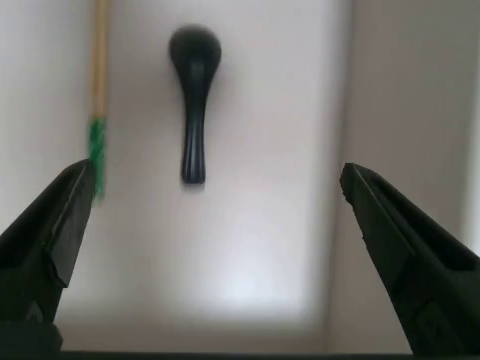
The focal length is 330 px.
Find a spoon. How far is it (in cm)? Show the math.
Position in the image: (194, 100)
Opposite edges: (195, 26), (195, 184)
Apparent size = 184 - 26 = 158 px
Physical size ≈ 14.2 cm
Depth = focal length * physical size / apparent size = 330 * 14.2 / 158 = 29.7 cm
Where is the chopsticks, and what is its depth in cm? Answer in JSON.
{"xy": [98, 90], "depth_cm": 29.3}
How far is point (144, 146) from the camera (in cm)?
31.1
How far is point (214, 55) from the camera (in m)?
0.291
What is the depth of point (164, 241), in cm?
32.2
